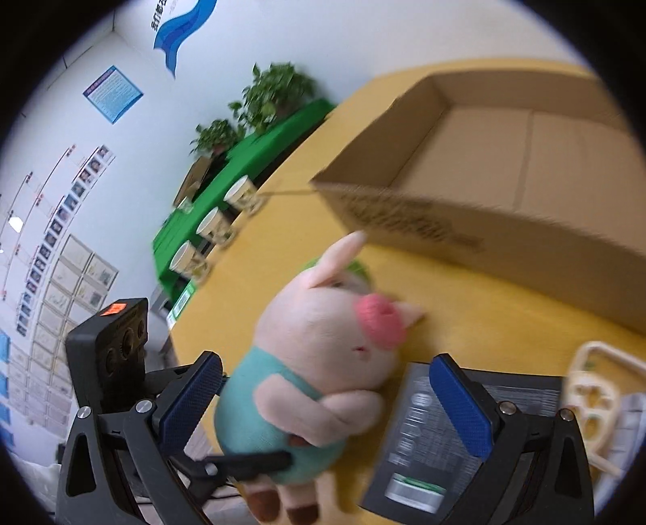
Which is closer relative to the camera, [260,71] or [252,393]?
[252,393]

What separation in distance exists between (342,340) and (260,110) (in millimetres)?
1226

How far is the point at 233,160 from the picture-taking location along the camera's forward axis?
49.18 inches

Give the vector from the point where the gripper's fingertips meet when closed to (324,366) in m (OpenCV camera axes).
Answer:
(-0.001, 0.012, 0.004)

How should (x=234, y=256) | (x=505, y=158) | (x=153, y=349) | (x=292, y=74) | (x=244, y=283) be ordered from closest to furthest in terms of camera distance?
(x=505, y=158) → (x=244, y=283) → (x=234, y=256) → (x=292, y=74) → (x=153, y=349)

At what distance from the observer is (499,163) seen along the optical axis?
8.32 inches

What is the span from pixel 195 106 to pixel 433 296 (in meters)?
2.55

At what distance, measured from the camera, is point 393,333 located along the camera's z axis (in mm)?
148

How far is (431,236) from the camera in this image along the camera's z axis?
0.18 meters

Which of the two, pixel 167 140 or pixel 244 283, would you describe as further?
pixel 167 140

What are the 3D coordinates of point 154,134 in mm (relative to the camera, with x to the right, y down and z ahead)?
(-1518, -1296, 1540)

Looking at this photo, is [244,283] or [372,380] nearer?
[372,380]

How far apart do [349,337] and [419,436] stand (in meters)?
0.07

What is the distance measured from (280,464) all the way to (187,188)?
1508 mm

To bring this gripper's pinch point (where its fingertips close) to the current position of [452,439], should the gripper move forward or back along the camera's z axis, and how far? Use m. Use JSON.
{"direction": "back", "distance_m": 0.034}

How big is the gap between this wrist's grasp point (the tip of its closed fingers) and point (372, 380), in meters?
0.04

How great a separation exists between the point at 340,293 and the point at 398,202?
0.08m

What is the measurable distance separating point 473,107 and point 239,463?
0.54 m

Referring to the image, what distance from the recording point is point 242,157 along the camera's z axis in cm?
114.6

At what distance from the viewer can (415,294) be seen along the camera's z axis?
206 mm

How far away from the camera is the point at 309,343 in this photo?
0.13 metres

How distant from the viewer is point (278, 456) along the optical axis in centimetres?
11.5

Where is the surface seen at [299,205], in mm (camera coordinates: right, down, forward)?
(-44, -129, 421)

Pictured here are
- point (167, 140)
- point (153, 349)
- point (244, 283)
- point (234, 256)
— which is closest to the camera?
point (244, 283)

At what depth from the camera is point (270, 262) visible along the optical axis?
14.61 inches

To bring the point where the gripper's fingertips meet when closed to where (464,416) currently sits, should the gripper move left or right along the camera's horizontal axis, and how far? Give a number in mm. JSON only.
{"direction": "right", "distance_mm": 50}

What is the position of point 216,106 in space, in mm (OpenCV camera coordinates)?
(-908, -1449, 1564)
